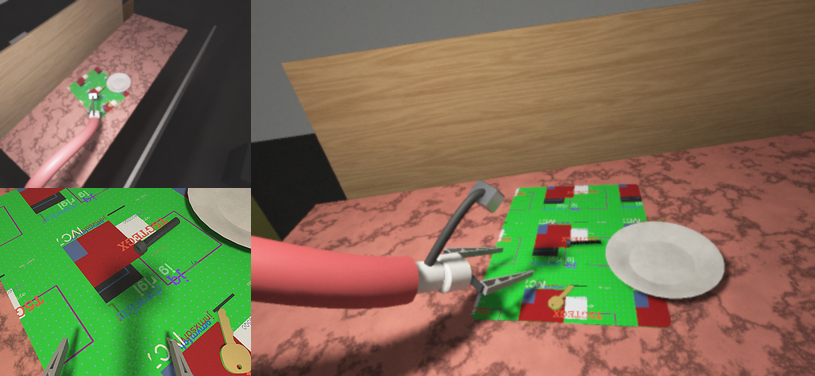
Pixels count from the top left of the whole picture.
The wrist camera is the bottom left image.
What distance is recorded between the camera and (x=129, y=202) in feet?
0.918

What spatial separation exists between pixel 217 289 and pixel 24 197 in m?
0.309

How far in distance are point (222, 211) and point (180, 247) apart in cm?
8.0

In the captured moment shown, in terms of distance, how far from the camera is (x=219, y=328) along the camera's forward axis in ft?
0.598

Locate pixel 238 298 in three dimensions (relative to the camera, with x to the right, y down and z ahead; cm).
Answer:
(11.2, 1.6, 19.6)

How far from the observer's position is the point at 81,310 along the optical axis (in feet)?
0.653

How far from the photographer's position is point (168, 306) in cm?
19.6

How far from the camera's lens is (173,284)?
208 mm

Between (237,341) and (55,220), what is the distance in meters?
0.260

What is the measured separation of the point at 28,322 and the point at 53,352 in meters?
0.044

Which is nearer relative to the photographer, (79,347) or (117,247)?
(79,347)

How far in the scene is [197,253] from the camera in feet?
0.741

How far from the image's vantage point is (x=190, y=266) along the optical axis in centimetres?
21.8

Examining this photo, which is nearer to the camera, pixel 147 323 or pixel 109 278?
pixel 147 323

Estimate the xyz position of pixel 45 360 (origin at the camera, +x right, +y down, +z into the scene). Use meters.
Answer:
(-0.074, 0.072, 0.177)

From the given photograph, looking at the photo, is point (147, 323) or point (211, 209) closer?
point (147, 323)

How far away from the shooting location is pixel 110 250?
237 millimetres
